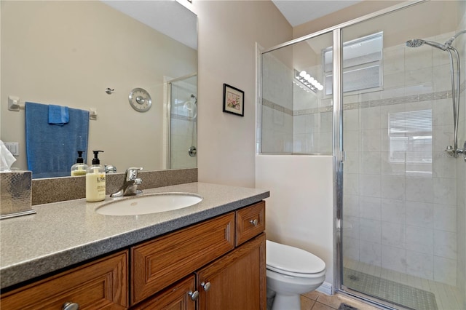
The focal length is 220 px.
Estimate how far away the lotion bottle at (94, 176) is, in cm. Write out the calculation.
Opposite edges: (96, 150), (95, 202)
Real size ≈ 20.2 cm
Apparent size = √((96 - 95)² + (202 - 150)²) = 52 px
Distance from the camera = focal length · real size / apparent size = 220 · 20.2 / 52 = 85.5 cm
